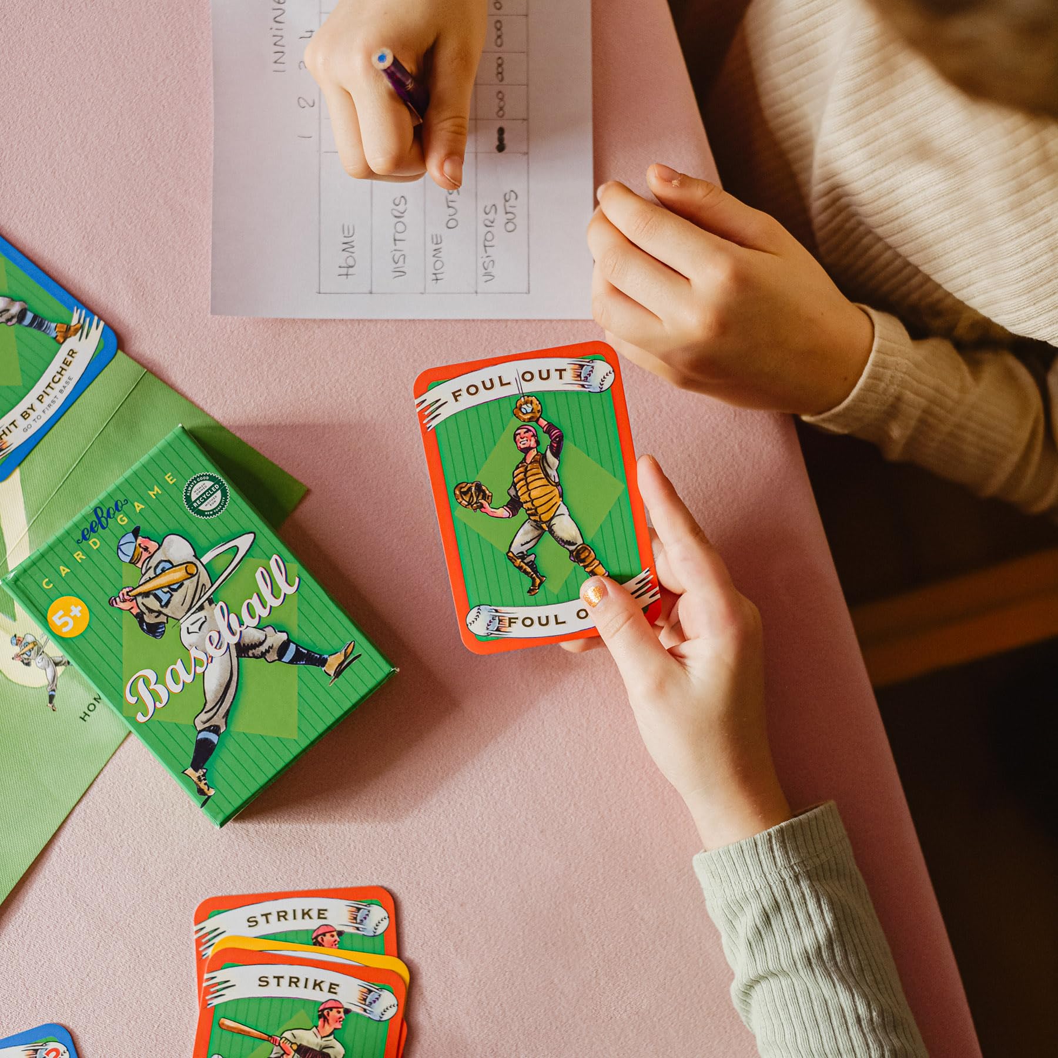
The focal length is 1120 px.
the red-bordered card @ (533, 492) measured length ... 3.7 inches
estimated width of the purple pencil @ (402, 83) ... 0.3 inches
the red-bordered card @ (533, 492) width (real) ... 2.6 inches
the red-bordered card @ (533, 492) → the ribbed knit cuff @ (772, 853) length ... 5.4 inches
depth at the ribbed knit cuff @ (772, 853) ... 13.9 inches
